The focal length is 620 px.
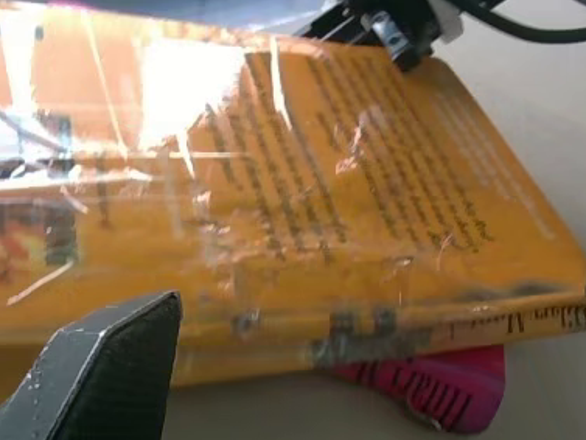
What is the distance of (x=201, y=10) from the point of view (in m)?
0.422

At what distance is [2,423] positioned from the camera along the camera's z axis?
2.52 inches

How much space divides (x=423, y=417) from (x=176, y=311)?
0.118 m

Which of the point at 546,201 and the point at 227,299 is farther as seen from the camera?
the point at 546,201

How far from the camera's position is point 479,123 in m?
0.264

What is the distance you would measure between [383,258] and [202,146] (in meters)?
0.069

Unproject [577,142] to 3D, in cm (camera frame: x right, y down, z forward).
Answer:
(17.3, -4.7, 36.6)

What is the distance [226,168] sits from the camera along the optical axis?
0.650 feet

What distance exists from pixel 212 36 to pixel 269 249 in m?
0.115

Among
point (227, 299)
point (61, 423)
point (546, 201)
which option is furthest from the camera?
point (546, 201)

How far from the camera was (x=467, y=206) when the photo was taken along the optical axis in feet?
0.719

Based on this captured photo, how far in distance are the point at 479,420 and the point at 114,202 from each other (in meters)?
0.126

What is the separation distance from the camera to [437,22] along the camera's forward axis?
10.92 inches

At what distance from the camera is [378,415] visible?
190 millimetres

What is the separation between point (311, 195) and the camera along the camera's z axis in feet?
0.658

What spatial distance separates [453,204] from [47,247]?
0.134 metres

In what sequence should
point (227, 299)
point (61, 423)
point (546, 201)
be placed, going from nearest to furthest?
point (61, 423) → point (227, 299) → point (546, 201)

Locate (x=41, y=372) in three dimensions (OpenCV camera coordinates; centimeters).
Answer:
(-2.9, 1.8, 7.0)

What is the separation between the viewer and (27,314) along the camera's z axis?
0.467 feet

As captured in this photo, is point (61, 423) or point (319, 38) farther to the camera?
point (319, 38)

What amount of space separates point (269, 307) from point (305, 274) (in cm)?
1.7

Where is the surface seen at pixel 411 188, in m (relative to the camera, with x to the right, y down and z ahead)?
(0.042, -0.011, 0.218)

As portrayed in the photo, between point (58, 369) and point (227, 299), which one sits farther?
point (227, 299)
